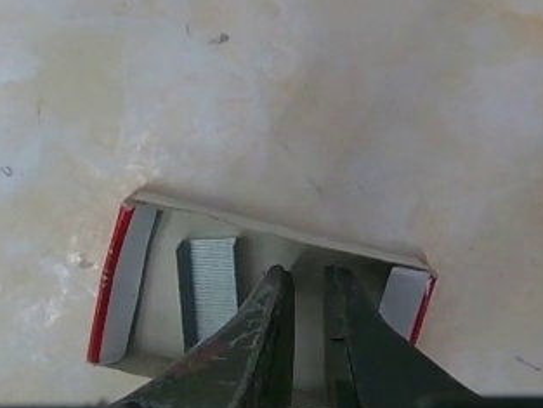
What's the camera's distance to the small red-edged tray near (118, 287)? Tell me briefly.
Close to 0.153 m.

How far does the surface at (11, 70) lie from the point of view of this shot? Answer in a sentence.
It's 0.148 m away.

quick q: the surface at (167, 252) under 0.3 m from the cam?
yes

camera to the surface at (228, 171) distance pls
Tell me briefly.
About 0.150 m from the camera.

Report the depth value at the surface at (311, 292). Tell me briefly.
Estimated at 0.155 m.

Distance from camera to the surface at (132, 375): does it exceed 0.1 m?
yes

